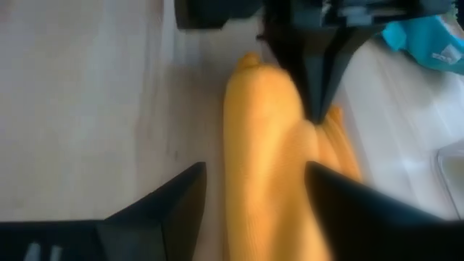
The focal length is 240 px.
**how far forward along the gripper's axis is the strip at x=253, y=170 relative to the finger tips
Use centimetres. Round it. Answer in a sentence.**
The axial distance from the jaws to the strip at x=253, y=170 is 2 cm.

